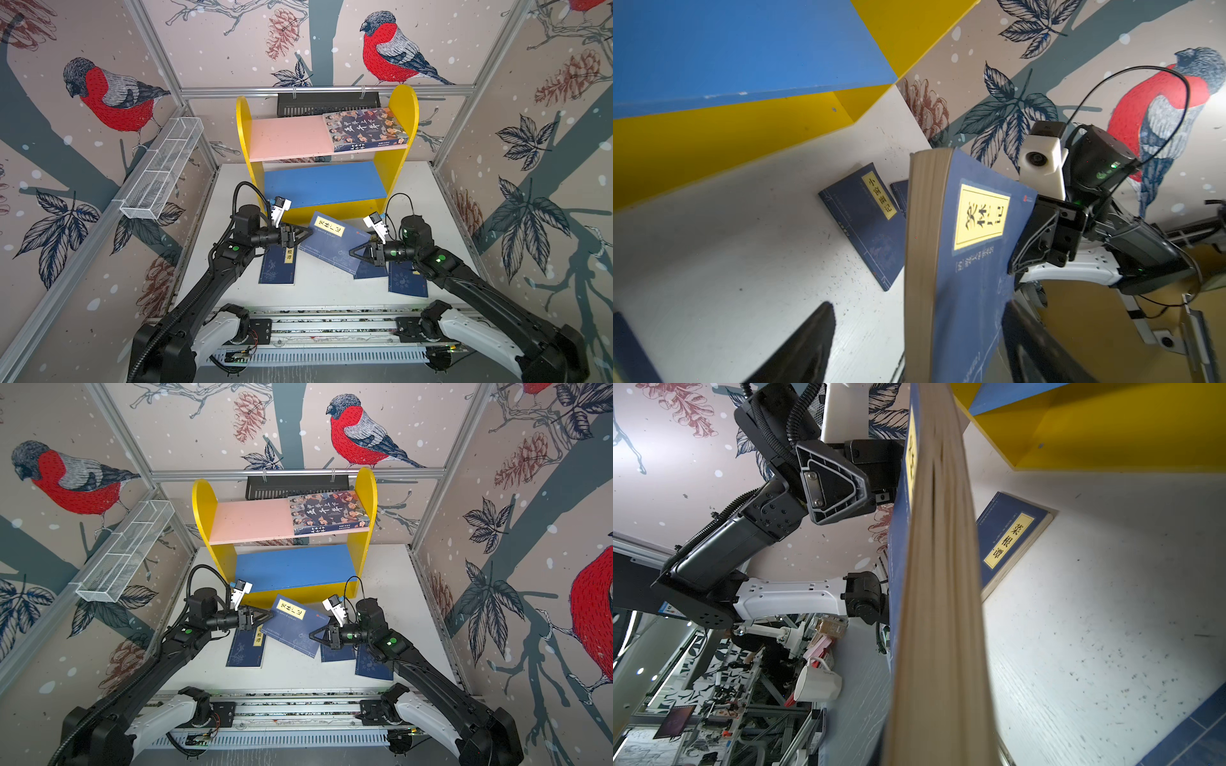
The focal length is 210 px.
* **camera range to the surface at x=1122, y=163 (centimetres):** 24.8
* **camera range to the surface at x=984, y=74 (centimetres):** 66.1
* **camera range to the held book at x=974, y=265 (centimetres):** 12.8
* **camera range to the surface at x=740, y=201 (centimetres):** 25.4
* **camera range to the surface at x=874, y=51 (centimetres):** 35.8
